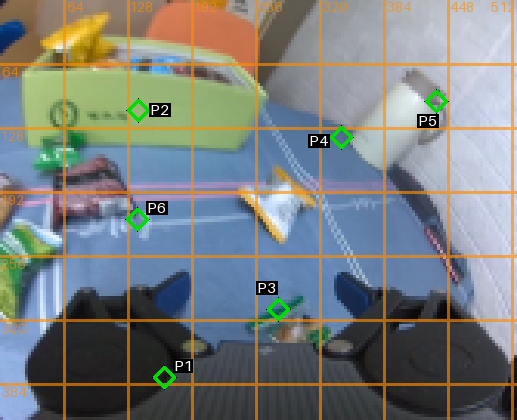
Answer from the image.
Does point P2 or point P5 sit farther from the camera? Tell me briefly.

That's point P5.

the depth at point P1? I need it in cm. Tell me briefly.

That's 4.6 centimeters.

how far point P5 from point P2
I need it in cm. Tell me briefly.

Roughly 57.3 centimeters.

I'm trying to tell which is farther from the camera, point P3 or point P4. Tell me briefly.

I'd go with point P4.

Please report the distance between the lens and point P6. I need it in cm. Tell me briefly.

Roughly 19.8 centimeters.

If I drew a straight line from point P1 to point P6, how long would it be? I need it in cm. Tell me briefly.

Close to 17.6 centimeters.

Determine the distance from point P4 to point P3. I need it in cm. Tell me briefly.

Best guess: 50.2 centimeters.

